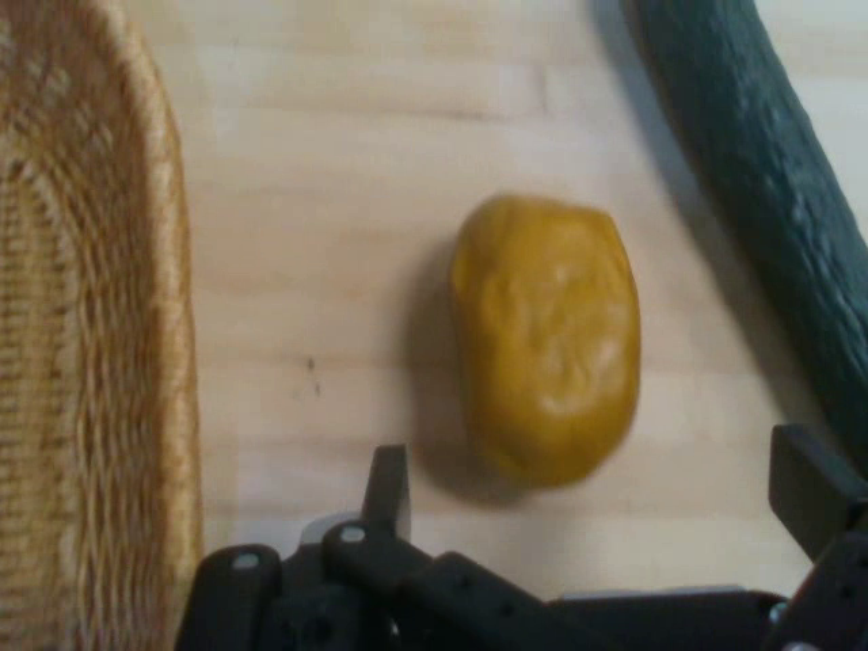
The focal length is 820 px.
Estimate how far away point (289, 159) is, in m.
0.293
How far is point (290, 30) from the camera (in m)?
0.308
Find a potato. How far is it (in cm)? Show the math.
Position in the image: (548, 337)
Edges: (530, 196), (569, 484)
Size in the image = sqrt((569 - 530)^2 + (484 - 196)^2) = 291 px
Actual size: about 8.7 cm
Distance = focal length * actual size / size in the image = 820 * 8.7 / 291 = 24.5 cm
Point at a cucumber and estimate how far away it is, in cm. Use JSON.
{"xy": [760, 175], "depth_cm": 27.9}
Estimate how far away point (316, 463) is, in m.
0.263
